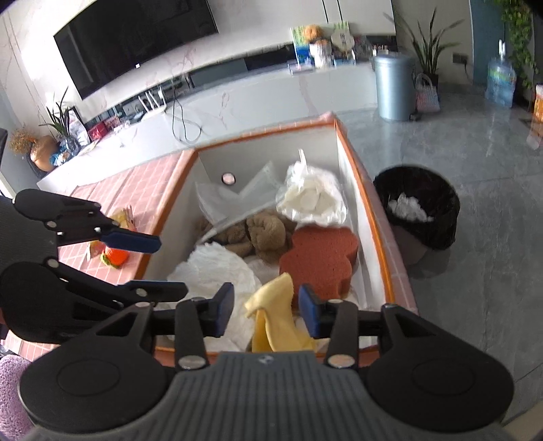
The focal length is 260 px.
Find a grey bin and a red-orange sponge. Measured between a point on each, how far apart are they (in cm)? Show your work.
Grey bin: pixel (394, 69), depth ≈ 103.8 cm
Red-orange sponge: pixel (321, 259), depth ≈ 25.8 cm
Offset in the image plane ≈ 107.2 cm
Depth offset = 103.8 - 25.8 = 78.0 cm
Total distance = sqrt(offset in the image plane^2 + depth offset^2) = sqrt(107.2^2 + 78.0^2) = 132.6 cm
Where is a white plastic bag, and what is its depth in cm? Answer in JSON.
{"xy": [310, 196], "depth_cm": 28.1}
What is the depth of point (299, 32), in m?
1.26
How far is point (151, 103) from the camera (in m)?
1.56
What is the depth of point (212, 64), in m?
1.45
